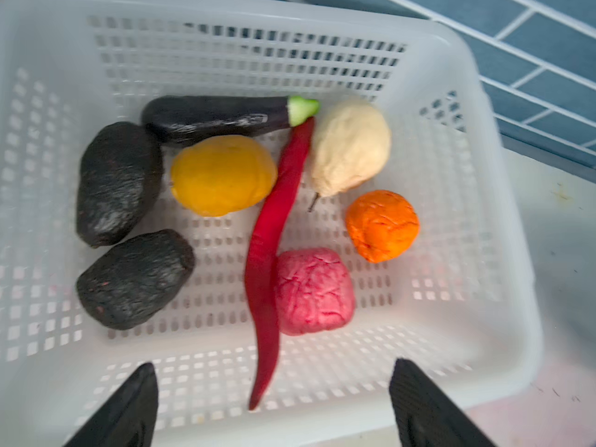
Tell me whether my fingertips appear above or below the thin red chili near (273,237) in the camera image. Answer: below
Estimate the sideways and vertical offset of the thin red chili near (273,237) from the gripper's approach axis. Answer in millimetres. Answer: right 3 mm / down 60 mm
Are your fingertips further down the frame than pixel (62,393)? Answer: no
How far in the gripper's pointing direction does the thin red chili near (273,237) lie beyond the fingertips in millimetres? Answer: 157 mm
